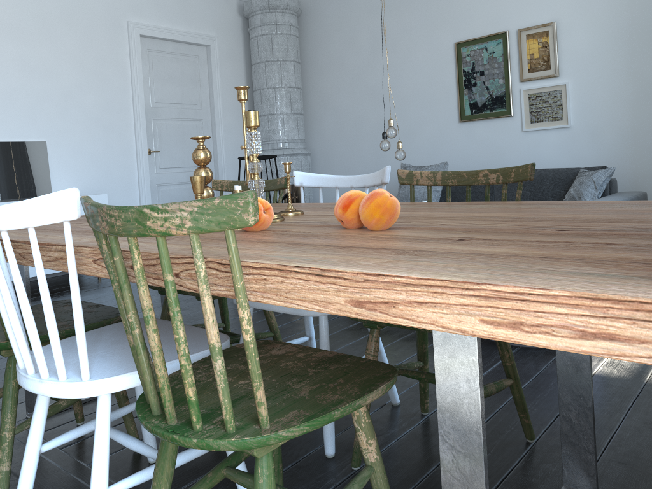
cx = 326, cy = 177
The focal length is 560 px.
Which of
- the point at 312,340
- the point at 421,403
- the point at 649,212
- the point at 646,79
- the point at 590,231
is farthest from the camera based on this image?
the point at 646,79

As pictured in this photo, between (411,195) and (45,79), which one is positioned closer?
(411,195)

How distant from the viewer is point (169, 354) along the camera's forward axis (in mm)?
1299

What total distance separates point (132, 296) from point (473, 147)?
5.09m

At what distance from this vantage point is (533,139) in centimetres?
528

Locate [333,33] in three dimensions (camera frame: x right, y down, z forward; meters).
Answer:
(0.09, -1.74, 6.75)

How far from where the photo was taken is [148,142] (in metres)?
5.98

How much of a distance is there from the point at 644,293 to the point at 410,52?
5.79 m

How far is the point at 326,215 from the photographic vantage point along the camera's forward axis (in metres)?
1.61

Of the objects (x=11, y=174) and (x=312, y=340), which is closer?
(x=312, y=340)

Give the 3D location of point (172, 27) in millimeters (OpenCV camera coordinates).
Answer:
(-1702, -1660, 6205)

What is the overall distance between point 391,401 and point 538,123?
392 cm

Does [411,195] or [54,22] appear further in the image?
[54,22]

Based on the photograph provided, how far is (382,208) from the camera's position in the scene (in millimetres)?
1143

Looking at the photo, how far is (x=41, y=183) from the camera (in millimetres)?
5037

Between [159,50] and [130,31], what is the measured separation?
423 mm

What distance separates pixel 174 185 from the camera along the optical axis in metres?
6.22

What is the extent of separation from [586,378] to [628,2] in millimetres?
4317

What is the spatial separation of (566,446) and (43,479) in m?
1.44

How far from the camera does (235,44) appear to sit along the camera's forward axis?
6.90 m

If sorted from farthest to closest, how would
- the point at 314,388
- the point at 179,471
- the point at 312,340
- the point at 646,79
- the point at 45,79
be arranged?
the point at 45,79 > the point at 646,79 > the point at 312,340 > the point at 179,471 > the point at 314,388

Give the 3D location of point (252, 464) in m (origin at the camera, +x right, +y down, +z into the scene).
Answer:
(-0.21, 0.84, 1.63)

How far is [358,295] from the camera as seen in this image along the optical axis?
0.72m
